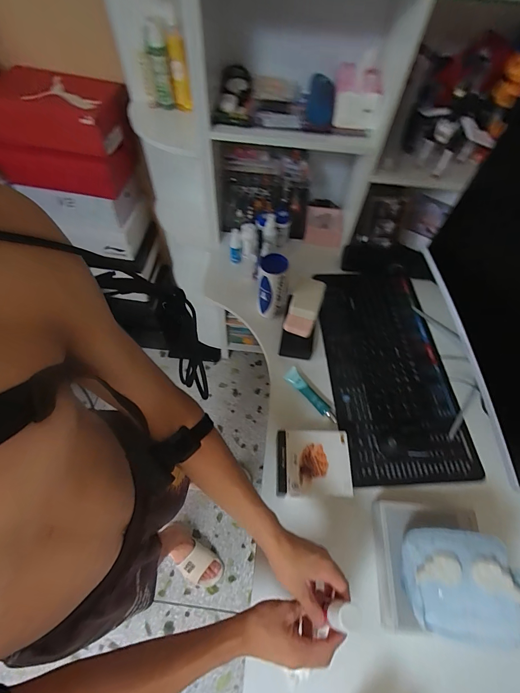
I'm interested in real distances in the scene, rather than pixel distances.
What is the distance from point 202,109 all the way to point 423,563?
3.270 feet

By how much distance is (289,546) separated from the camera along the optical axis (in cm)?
46.8

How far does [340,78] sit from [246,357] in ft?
3.717

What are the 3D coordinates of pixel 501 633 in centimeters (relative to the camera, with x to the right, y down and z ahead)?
(34.3, 40.7, 47.1)

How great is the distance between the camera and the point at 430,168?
0.800 m

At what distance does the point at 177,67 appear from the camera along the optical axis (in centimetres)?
83.1

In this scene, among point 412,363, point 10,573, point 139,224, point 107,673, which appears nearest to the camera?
point 10,573

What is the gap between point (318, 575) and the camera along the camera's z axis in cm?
46.5

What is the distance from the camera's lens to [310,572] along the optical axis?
46.1 centimetres

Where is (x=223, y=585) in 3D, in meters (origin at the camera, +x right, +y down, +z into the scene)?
(-0.134, 0.875, 1.217)

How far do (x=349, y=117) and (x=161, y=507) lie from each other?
910mm

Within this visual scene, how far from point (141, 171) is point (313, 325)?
827 mm

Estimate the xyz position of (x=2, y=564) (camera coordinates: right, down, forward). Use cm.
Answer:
(-18.3, 15.5, 23.6)

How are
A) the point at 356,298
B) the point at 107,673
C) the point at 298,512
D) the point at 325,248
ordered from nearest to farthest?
the point at 107,673 < the point at 298,512 < the point at 356,298 < the point at 325,248

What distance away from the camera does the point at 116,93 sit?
3.188ft

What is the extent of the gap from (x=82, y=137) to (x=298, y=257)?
0.698 m

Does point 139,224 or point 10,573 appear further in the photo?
point 139,224

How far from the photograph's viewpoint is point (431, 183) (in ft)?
2.678

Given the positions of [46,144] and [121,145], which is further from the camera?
[121,145]

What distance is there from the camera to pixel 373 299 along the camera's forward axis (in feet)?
3.006

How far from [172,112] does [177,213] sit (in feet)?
0.978

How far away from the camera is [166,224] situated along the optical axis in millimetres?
1208

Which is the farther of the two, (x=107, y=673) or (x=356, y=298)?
(x=356, y=298)
